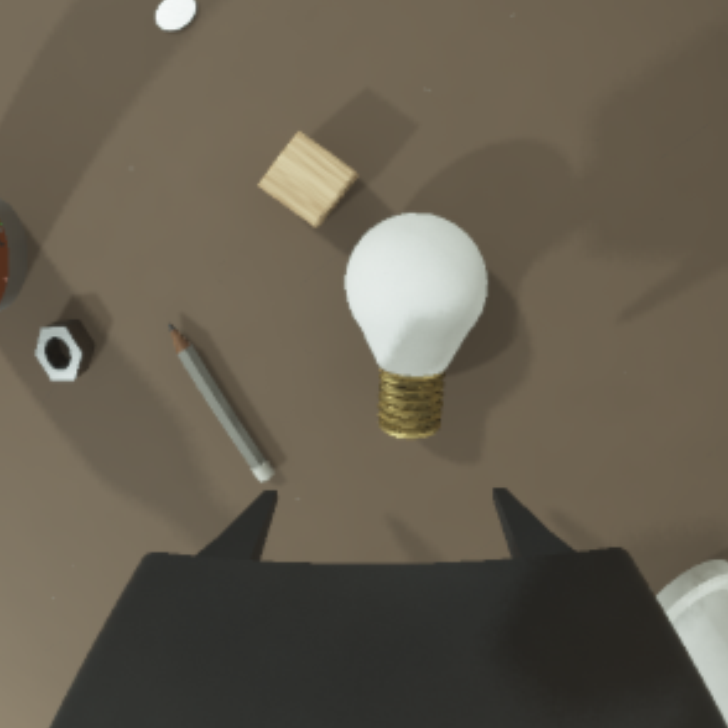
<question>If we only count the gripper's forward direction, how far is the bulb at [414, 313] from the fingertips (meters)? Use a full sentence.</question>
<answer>Along where the gripper points, the separation between its tips and the bulb at [414, 313] is 0.007 m.</answer>
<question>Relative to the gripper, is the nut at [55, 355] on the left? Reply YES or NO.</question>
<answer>YES</answer>
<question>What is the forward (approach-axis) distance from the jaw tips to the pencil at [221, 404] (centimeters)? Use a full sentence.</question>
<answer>The along-axis distance from the fingertips to the pencil at [221, 404] works out to 4.7 cm.</answer>
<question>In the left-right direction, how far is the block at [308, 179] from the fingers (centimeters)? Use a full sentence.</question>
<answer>Compared with the fingertips, the block at [308, 179] sits off to the side by 2.7 cm left.</answer>
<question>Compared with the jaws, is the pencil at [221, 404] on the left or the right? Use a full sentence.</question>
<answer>Relative to my fingers, the pencil at [221, 404] is on my left.</answer>
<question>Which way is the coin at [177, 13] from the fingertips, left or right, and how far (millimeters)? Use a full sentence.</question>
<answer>To be in line with the coin at [177, 13], the fingertips should slide 88 mm left.</answer>
